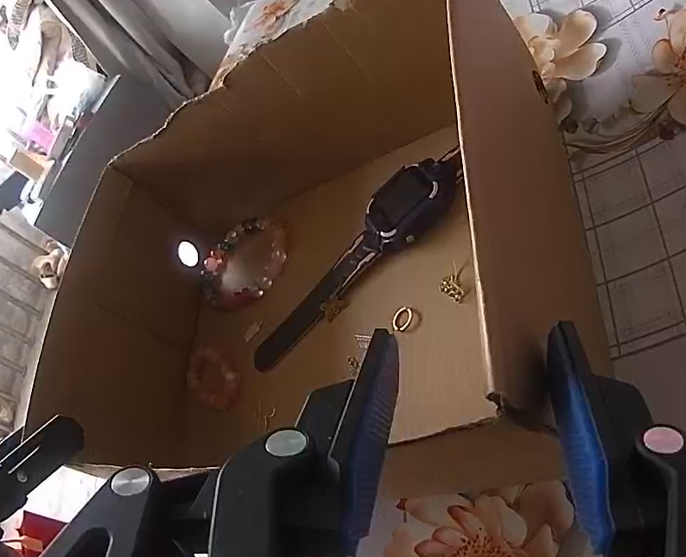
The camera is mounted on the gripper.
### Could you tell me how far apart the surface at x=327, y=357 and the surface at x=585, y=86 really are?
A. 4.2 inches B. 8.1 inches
B

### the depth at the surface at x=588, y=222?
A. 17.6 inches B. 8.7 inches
B

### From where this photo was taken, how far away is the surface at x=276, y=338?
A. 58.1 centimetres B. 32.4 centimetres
B

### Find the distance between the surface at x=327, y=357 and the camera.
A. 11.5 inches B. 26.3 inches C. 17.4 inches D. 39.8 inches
A

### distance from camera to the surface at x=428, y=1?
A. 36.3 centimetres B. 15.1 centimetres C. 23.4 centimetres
C

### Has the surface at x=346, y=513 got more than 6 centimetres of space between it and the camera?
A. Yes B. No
A

